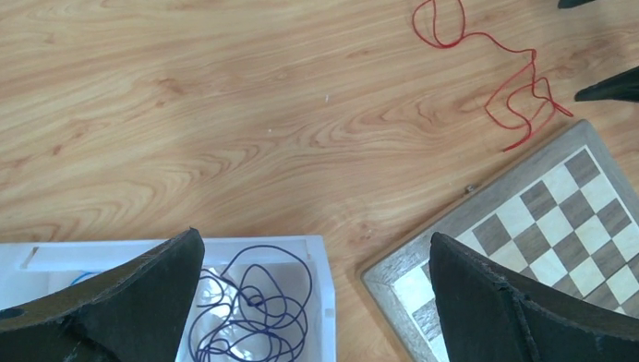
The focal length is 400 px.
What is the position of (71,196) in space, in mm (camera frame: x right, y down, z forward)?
(-216, 13, 344)

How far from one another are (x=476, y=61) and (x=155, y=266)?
1.344ft

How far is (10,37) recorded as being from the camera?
35.3cm

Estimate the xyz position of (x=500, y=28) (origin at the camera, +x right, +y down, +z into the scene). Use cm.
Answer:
(19.6, -16.5, 43.5)

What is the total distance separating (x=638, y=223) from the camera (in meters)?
0.404

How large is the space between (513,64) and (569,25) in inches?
3.46

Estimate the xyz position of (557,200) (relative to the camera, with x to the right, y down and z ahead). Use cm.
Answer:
(23.5, 2.0, 39.3)

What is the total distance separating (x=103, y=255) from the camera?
0.997 ft

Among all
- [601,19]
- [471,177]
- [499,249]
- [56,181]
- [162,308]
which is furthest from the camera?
[601,19]

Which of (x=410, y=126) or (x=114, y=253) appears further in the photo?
(x=410, y=126)

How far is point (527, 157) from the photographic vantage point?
0.399m

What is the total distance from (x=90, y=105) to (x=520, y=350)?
38.3 cm

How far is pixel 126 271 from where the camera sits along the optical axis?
9.9 cm

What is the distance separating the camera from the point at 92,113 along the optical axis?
0.356m

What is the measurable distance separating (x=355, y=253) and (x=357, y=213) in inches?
1.49

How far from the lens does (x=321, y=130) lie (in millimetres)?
388

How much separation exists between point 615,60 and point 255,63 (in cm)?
40.4

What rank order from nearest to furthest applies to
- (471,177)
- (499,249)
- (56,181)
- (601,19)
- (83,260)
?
(83,260)
(56,181)
(499,249)
(471,177)
(601,19)

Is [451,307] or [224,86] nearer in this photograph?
[451,307]

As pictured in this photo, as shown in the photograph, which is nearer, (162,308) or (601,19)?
(162,308)

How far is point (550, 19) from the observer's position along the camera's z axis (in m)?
0.447

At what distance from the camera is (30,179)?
0.340 metres

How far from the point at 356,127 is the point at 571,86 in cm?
25.0
